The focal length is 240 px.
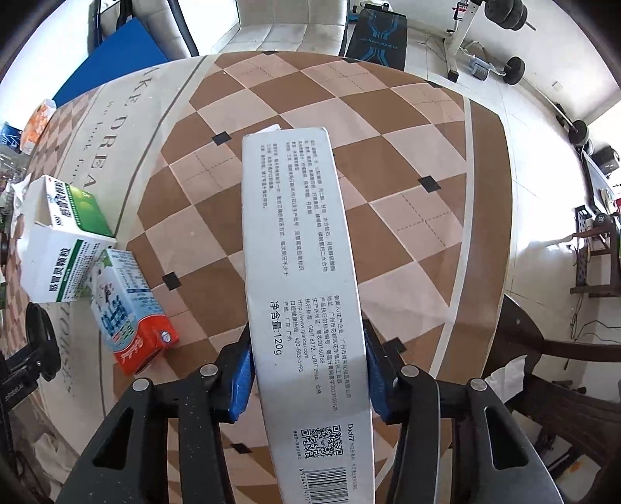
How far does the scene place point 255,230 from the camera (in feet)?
0.348

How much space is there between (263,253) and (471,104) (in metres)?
0.253

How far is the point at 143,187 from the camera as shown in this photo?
172mm

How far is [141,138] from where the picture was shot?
178 mm

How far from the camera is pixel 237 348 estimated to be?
9.4 cm

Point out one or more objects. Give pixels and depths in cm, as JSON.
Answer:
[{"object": "long white cardboard toothpaste box", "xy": [299, 271], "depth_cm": 10.2}, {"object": "chequered table", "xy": [408, 217], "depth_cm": 15.7}]

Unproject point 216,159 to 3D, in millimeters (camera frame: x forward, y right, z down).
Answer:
(169, -73, -83)

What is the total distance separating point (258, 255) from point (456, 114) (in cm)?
21.8

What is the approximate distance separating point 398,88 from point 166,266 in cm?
25.4

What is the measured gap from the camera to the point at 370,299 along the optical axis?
6.08 inches

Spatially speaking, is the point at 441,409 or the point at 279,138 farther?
the point at 279,138

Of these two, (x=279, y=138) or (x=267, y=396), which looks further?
(x=279, y=138)

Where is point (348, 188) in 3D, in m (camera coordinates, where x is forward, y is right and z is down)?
(0.161, 0.028, -0.053)

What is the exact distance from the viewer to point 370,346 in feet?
0.315

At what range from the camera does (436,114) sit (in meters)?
0.162

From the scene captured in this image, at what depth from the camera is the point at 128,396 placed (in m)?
0.056

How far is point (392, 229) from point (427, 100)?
0.137 m

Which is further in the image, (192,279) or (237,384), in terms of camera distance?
(192,279)
